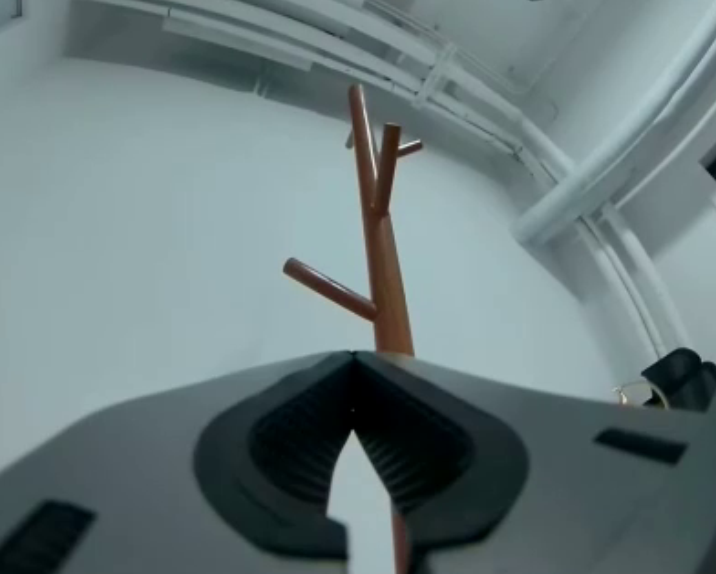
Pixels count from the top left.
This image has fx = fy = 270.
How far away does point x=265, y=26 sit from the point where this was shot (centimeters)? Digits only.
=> 81.6
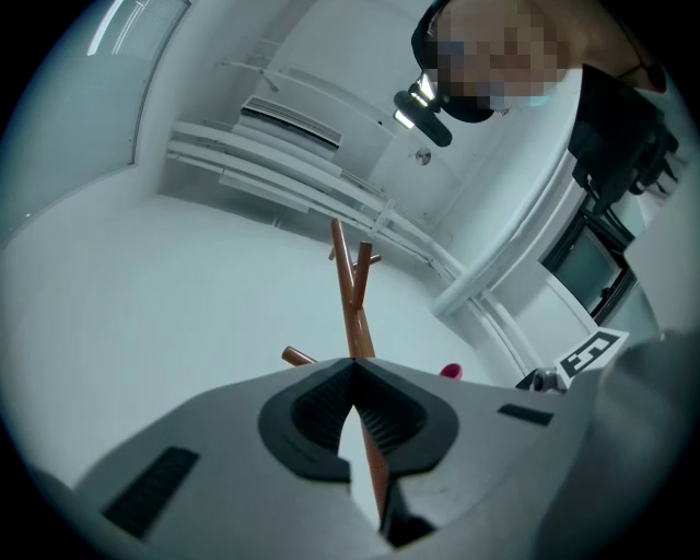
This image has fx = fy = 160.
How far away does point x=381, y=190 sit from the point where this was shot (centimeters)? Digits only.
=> 169.1
